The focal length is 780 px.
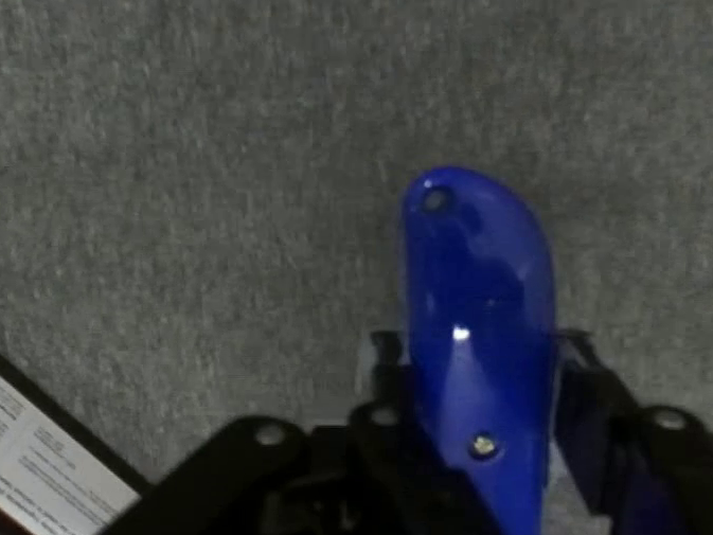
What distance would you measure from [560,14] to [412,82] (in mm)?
40

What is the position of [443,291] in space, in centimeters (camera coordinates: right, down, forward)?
(1.7, 0.5, 14.9)

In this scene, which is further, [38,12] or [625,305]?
[625,305]

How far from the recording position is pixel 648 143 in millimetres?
207

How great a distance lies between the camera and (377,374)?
14.7 centimetres

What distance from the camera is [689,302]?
220mm

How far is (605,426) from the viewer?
13.4 centimetres

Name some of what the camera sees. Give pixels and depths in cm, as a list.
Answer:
- blue blade cutter (475, 266): 14.7 cm

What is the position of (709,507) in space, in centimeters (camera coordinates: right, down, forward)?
(4.4, 3.0, 9.5)

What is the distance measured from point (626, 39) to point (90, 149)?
141 millimetres

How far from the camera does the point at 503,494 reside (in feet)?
0.528

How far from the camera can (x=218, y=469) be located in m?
0.108

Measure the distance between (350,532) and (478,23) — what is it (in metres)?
0.133

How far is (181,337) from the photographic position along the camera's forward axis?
0.221m

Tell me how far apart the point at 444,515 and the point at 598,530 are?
170 millimetres

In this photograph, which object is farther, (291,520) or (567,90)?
(567,90)

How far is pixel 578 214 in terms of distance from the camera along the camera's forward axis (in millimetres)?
212
